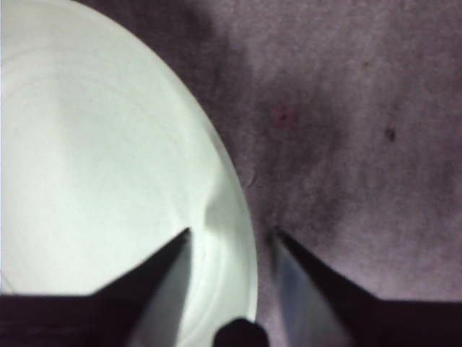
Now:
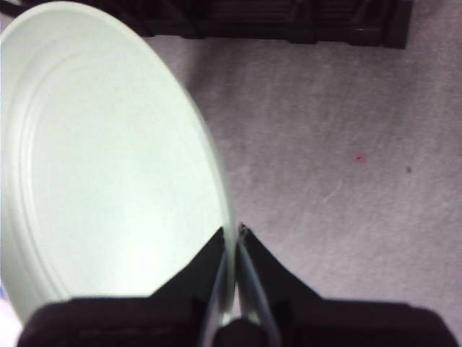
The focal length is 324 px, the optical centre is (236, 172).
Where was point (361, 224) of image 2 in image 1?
hidden
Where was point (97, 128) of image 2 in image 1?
out of view
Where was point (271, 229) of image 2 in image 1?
hidden
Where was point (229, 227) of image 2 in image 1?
moved
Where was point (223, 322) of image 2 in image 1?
moved
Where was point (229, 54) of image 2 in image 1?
out of view
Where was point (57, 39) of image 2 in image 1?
out of view
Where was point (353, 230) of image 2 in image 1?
hidden
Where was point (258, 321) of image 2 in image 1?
on the gripper
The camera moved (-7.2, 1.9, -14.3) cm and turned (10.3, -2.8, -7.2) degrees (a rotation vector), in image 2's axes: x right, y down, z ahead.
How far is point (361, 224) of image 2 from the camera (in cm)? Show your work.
Same point in image 1: hidden, so can't triangulate
Estimated depth ≈ 26.9 cm
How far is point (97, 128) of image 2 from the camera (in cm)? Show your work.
Same point in image 1: out of view, so can't triangulate
Estimated depth ≈ 18.3 cm
